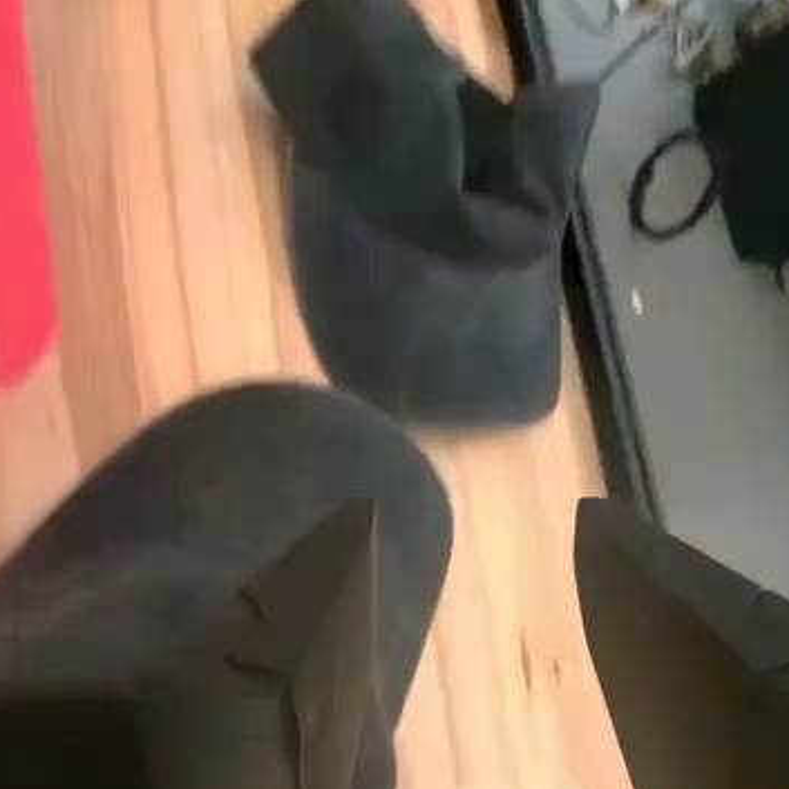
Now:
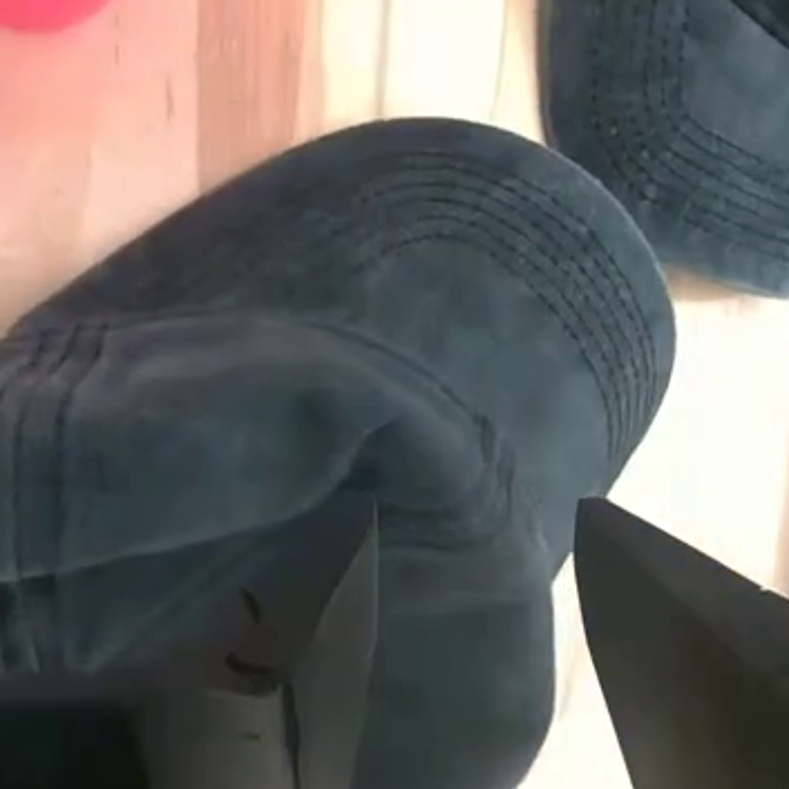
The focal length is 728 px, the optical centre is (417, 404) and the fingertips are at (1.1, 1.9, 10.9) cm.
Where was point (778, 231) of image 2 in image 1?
[508, 382]
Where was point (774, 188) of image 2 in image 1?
[491, 359]
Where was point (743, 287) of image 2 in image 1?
[499, 425]
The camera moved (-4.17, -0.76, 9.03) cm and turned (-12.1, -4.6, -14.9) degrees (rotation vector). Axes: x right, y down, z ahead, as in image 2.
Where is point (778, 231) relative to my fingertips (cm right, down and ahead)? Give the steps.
Same point in image 1: (508, 382)
Lens distortion: small
Without the rotation = (508, 382) rotated by (12.1, 4.6, 14.9) degrees = (594, 258)
Disparity in x = 594 - 778 = -184 px
Pixels from centre = 594 - 417 = 177 px
Depth = (focal length * move right - pixels from centre * move ahead) / disparity = (728 * (-4.17) - 177 * 9.03) / (-184) = (-3035.76 - 1598.31) / (-184) = -4634.07 / (-184) = 25.2 cm
Right of the camera: about 12.7 cm
Down from the camera: about -6.0 cm
From the fingertips = (right, down, depth) - fingertips = (12.7, -6.0, 25.2) - (1.1, 1.9, 10.9) = (11.6, -7.9, 14.3) cm
If I closed now, would that point be between the fingertips? no
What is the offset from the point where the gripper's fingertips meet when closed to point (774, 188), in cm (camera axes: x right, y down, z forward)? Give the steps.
Same point in image 1: (491, 359)
Lens distortion: small
Without the rotation = (491, 359) rotated by (12.1, 4.6, 14.9) degrees = (584, 230)
Disparity in x = 584 - 774 = -190 px
Pixels from centre = 584 - 417 = 167 px
Depth = (focal length * move right - pixels from centre * move ahead) / disparity = (728 * (-4.17) - 167 * 9.03) / (-190) = (-3035.76 - 1508.01) / (-190) = -4543.77 / (-190) = 23.9 cm
Right of the camera: about 11.9 cm
Down from the camera: about -7.1 cm
From the fingertips = (right, down, depth) - fingertips = (11.9, -7.1, 23.9) - (1.1, 1.9, 10.9) = (10.8, -9.0, 13.0) cm
If I closed now, would that point be between the fingertips? no
